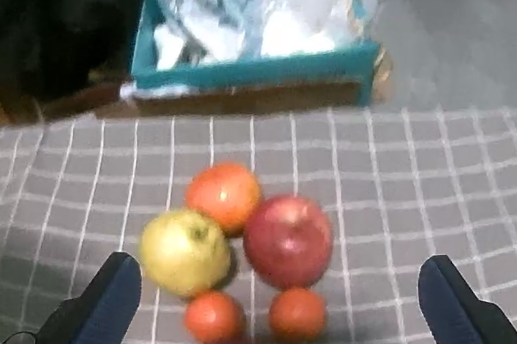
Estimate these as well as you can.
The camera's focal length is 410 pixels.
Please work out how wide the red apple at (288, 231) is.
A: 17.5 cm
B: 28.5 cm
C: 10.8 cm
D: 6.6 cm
D
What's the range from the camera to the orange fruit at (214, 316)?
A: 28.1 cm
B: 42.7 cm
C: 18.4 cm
A
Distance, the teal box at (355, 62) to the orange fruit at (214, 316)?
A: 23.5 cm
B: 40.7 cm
B
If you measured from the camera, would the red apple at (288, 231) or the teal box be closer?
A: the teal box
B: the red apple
B
